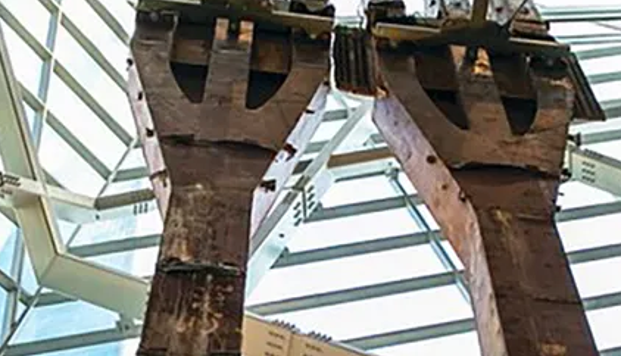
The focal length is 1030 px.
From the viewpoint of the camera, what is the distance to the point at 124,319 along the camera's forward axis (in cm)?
1288

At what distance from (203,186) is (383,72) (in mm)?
1590

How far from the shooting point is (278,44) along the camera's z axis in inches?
256

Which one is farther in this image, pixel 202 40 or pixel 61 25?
pixel 61 25

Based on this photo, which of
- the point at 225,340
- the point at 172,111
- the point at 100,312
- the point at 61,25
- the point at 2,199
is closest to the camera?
the point at 225,340

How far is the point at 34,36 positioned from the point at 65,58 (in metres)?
0.98

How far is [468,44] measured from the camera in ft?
21.6

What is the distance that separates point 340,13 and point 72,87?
16.6 ft

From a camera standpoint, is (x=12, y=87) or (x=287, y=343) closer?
(x=287, y=343)

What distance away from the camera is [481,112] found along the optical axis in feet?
19.6

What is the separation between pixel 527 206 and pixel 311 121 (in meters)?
1.48

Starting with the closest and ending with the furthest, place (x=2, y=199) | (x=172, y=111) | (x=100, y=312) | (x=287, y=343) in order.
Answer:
(x=172, y=111) → (x=287, y=343) → (x=2, y=199) → (x=100, y=312)

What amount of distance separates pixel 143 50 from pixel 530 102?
7.81ft

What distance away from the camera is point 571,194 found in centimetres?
1482

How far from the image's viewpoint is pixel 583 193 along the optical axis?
14.9 meters

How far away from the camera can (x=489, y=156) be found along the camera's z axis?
5581mm

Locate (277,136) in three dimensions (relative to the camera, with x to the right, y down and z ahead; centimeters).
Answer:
(-18, -23, 563)

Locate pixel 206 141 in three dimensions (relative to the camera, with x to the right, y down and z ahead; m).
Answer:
(-0.55, -0.19, 5.51)

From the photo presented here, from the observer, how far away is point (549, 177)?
552 centimetres

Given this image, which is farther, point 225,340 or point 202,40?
point 202,40

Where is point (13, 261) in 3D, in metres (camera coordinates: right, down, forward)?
(-3.78, 1.06, 13.35)

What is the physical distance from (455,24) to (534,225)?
1.95 meters

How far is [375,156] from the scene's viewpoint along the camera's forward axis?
1175cm
